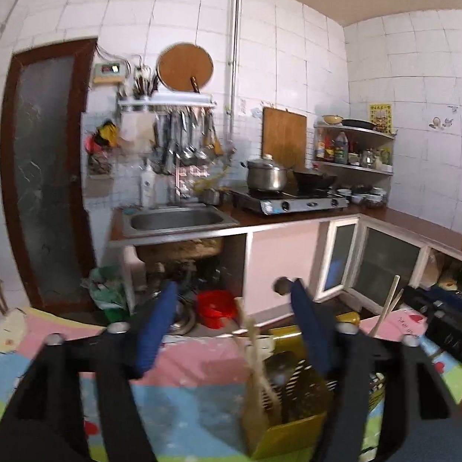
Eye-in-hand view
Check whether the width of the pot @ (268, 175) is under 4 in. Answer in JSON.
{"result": false}
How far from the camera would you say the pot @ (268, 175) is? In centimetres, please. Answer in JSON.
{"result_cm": 124.6}
